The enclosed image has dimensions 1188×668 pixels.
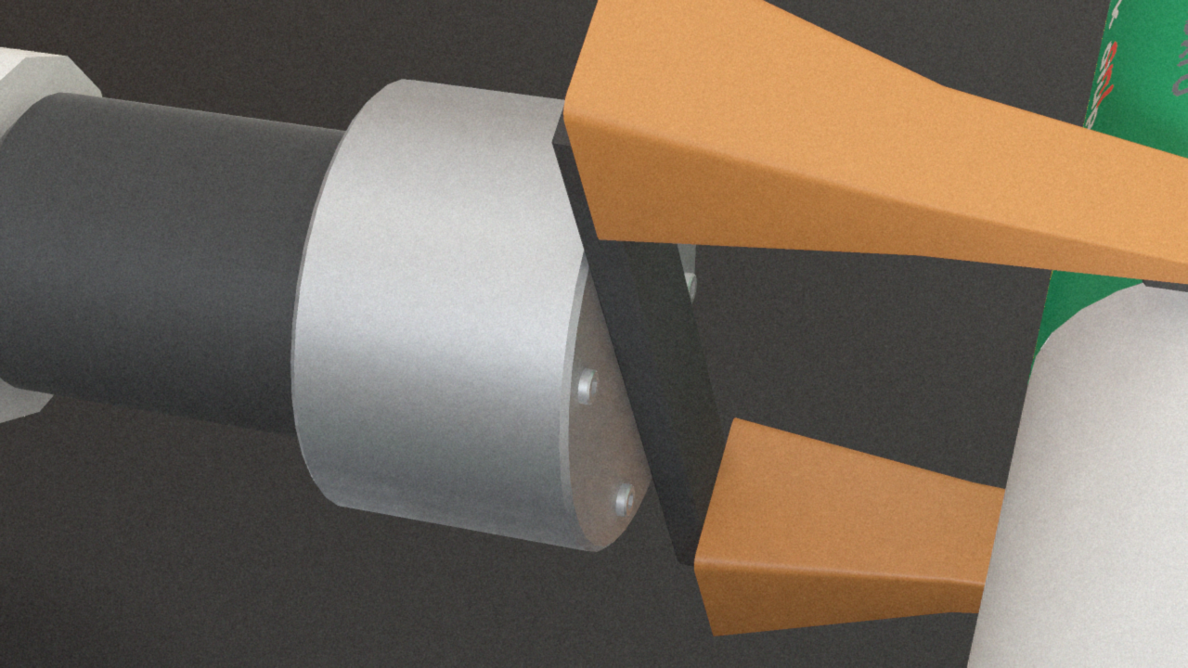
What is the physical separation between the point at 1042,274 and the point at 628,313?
0.752 feet

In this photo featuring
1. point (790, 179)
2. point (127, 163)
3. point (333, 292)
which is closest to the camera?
point (790, 179)

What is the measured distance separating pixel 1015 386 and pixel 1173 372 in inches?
8.35

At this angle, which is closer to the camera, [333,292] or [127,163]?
[333,292]

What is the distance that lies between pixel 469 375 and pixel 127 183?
0.063m

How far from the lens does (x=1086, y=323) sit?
325 mm

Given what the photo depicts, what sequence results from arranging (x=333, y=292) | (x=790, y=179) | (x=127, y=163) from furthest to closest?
(x=127, y=163) → (x=333, y=292) → (x=790, y=179)

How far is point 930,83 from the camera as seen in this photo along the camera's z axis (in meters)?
0.307

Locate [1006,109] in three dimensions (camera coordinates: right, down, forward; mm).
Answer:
(50, -28, 306)

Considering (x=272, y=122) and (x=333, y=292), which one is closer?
(x=333, y=292)

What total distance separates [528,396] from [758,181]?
54mm

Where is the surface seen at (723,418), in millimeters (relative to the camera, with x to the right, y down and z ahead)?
(26, 17, 507)

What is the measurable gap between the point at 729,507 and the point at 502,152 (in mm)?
83

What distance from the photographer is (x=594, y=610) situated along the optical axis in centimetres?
45.9

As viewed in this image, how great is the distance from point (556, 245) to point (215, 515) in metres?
0.165

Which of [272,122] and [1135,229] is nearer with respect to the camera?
[1135,229]

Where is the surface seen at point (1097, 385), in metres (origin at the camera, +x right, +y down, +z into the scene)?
(0.063, 0.006, 0.315)

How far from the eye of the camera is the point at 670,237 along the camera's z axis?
1.029 feet

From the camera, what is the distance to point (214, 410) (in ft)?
1.218

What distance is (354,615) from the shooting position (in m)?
0.457

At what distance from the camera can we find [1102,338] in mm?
320

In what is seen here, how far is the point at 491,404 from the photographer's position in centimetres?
34.0

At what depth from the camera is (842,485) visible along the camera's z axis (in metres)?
0.399
